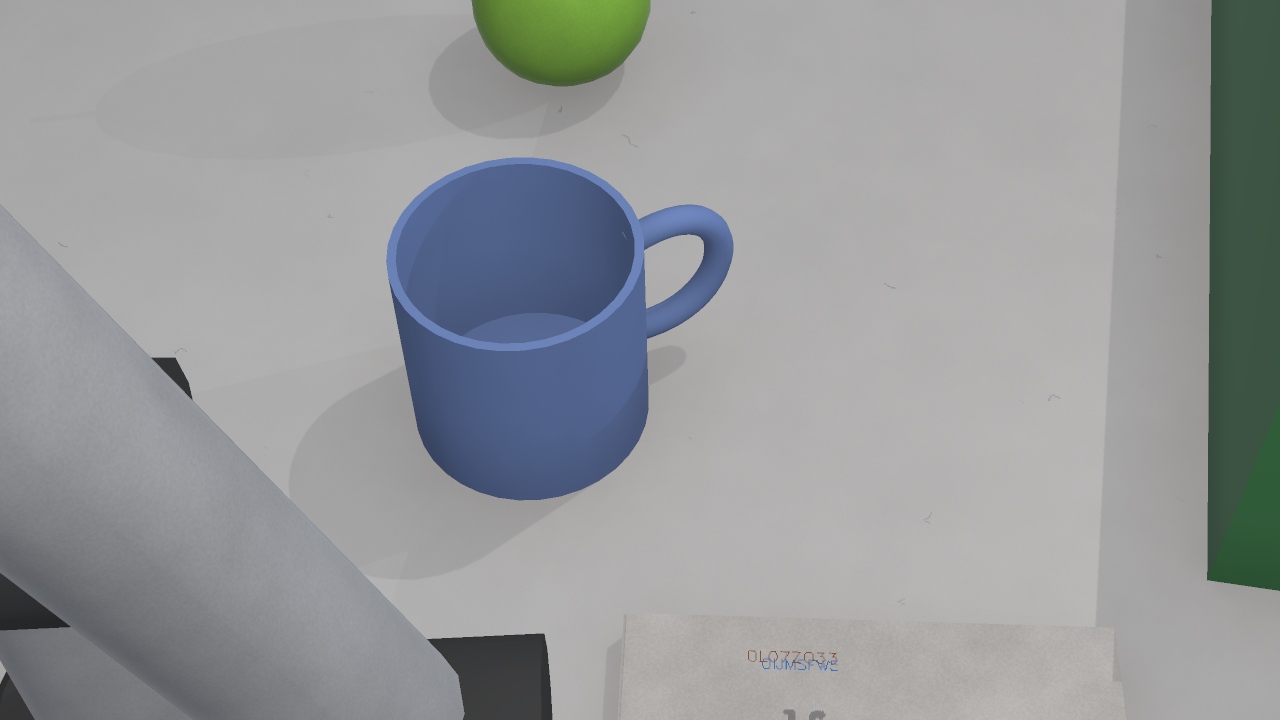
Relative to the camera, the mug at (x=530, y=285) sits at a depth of 666 mm.
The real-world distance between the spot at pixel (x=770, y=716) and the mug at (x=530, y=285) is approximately 184 mm.
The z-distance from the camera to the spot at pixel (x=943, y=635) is 582 mm.
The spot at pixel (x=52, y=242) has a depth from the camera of 709 mm.
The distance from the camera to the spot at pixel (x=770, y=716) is 566 mm.
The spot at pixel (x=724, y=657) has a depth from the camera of 579 mm.
